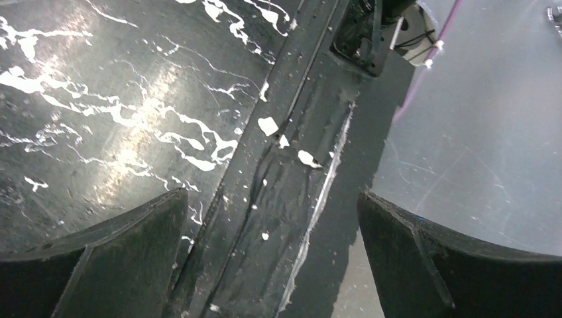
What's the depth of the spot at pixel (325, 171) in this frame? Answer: I'd estimate 12.2 inches.
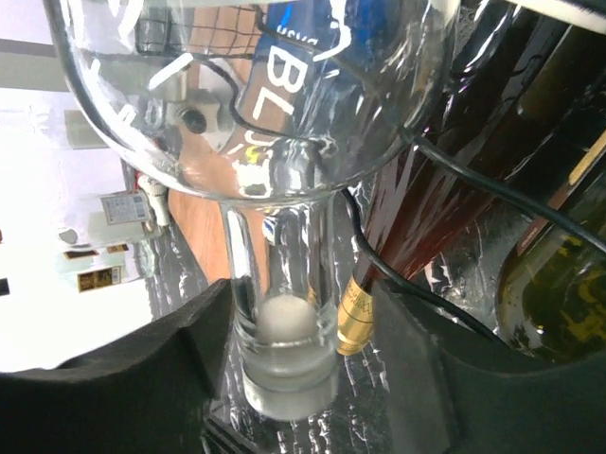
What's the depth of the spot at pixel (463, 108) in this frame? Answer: I'd estimate 6.1 inches.
